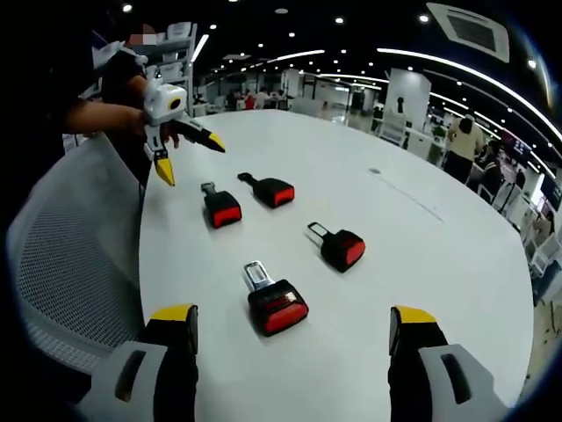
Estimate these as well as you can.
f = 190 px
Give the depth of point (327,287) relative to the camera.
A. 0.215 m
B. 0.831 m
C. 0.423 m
A.
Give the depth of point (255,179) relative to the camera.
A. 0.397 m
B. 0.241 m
A.
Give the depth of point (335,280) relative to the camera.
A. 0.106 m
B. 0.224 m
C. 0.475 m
B.
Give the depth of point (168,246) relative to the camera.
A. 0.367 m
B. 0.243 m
B.
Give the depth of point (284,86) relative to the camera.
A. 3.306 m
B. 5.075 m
B.
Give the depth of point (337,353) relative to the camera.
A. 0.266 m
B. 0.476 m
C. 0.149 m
C.
